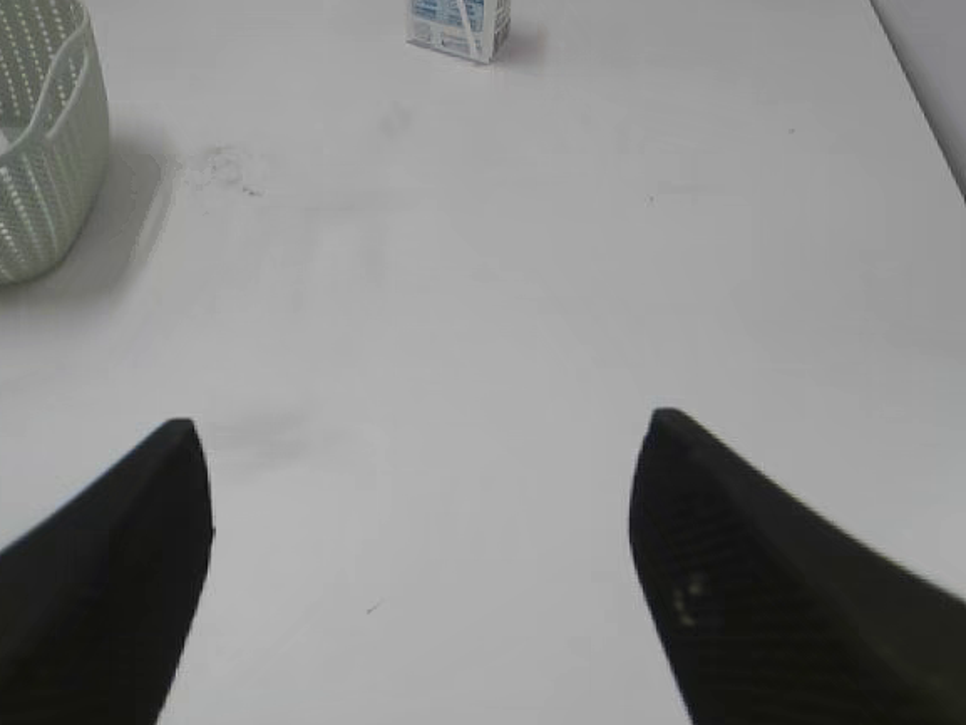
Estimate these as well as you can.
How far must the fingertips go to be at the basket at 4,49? 0.424 metres
